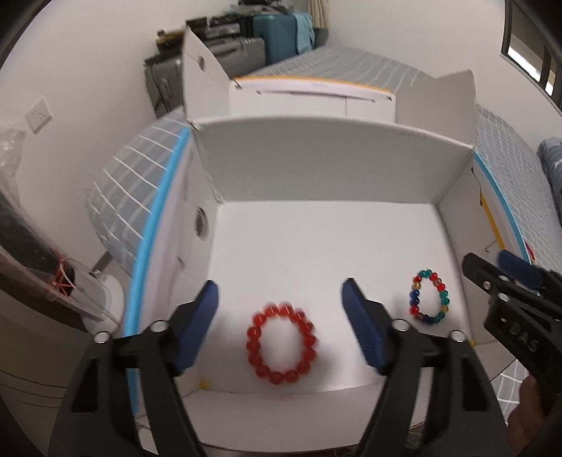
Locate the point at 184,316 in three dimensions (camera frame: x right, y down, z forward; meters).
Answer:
(-0.039, 0.036, 0.078)

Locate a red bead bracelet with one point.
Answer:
[281,345]

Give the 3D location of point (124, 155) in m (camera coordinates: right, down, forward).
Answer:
(-0.314, -0.154, 0.338)

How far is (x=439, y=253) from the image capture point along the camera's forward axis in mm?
230

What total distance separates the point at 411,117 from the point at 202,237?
0.409 metres

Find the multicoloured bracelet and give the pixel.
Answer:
(429, 298)

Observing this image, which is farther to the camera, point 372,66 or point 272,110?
point 372,66

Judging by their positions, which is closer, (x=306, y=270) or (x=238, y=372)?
(x=238, y=372)

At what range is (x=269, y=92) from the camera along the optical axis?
1.141ft

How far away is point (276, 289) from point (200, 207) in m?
0.113

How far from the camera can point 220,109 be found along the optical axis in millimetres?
278

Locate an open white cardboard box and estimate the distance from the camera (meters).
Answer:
(316, 169), 0.224 meters

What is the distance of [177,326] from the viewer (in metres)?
0.072

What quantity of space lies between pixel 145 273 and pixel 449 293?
1.023 ft

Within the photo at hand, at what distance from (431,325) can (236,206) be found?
27.9 centimetres

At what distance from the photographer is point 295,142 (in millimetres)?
194

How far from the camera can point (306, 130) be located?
18.2 cm

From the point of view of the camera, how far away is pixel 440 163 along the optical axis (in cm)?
20.2

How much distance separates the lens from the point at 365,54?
2.554 ft
